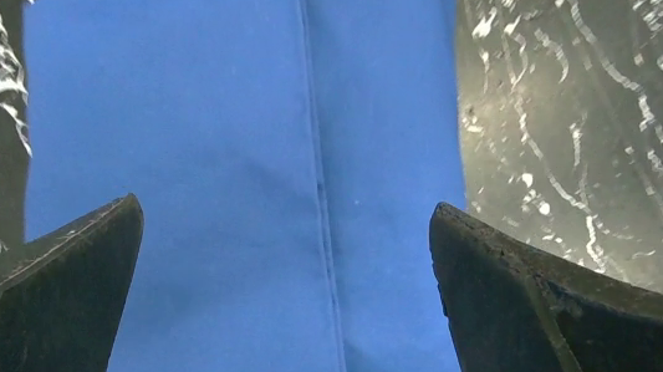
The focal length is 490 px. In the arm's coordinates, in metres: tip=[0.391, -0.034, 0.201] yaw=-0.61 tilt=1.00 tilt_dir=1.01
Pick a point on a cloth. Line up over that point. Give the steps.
Cloth: pixel (270, 98)
Where the gripper would land: (300, 213)
Gap right in the image ≈ -0.016 m
Gap up in the image ≈ 0.062 m
Image right, in the arm's axes = (cos(yaw), sin(yaw)) = (cos(-0.61), sin(-0.61)) = (0.820, -0.573)
Image up, in the arm's axes = (-sin(yaw), cos(yaw)) = (0.573, 0.820)
Move = gap right · image right + gap up · image up = -0.016 · (0.820, -0.573) + 0.062 · (0.573, 0.820) = (0.022, 0.060) m
Goal = tip + move = (0.391, -0.034) + (0.022, 0.060) = (0.413, 0.026) m
Length of the move = √(0.022² + 0.060²) = 0.064 m
Lined up before the move (within 0.02 m)? 0.064 ≥ 0.02, so no
